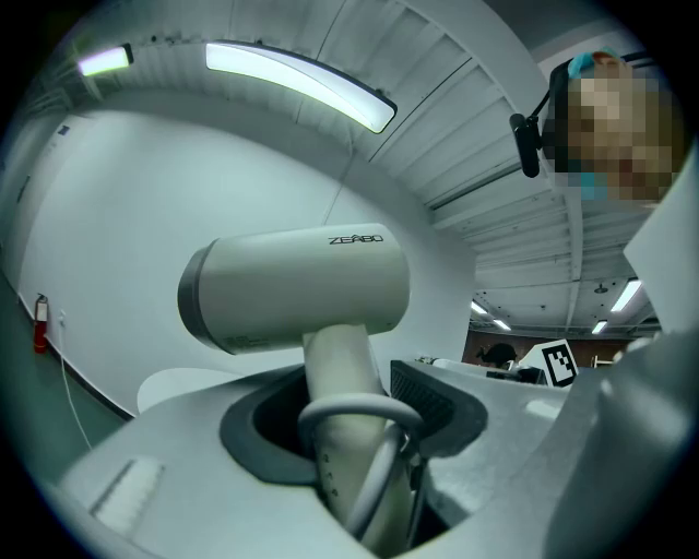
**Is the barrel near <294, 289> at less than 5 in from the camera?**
yes

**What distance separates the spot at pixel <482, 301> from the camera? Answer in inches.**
about 110.0 in

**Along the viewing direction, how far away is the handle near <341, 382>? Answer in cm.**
about 7.6 cm

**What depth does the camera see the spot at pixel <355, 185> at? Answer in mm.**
about 1164 mm

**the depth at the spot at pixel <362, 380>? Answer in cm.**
about 7.9 cm

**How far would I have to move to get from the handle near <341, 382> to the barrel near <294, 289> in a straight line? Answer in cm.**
about 5.6 cm

